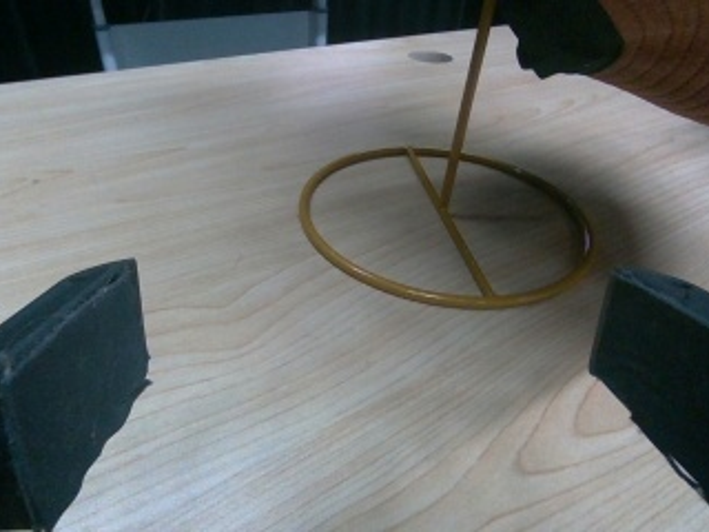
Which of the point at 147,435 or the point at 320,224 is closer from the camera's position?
the point at 147,435

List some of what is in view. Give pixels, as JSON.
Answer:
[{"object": "gold wire stand", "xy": [446, 227]}]

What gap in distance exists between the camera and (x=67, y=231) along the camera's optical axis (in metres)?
0.240

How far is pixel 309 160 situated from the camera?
321mm

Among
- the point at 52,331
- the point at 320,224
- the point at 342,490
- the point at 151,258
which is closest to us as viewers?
the point at 52,331

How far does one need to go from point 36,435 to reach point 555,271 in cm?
23.1

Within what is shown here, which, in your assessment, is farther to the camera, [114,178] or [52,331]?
[114,178]

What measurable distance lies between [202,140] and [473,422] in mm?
265

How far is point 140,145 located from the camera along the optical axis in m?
0.325

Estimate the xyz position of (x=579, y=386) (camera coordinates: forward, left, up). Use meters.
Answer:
(0.185, -0.084, -0.045)

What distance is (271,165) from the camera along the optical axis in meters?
0.313

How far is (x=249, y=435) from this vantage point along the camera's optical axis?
15.8 centimetres

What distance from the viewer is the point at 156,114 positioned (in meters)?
0.368

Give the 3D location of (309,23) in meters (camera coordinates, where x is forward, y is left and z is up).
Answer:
(1.768, 0.171, 0.899)

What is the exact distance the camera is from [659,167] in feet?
1.146

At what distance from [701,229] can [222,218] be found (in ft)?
0.884

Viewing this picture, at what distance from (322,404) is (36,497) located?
0.118 meters

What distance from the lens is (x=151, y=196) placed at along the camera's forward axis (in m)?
0.272
